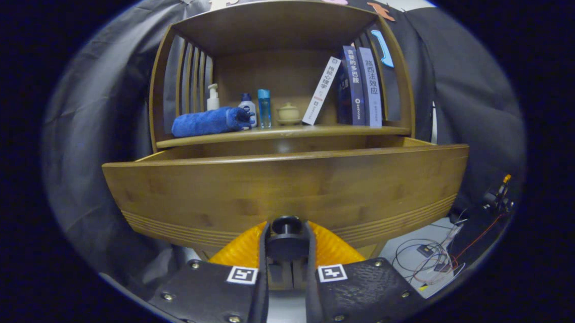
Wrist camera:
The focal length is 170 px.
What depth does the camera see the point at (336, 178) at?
14.3 centimeters
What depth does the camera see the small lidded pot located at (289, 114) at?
48.9 centimeters
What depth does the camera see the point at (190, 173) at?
14.0 centimeters
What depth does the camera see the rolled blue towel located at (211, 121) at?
30.6 centimeters
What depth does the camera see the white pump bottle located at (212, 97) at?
46.1 centimeters
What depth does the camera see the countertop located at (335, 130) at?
26.7 centimeters
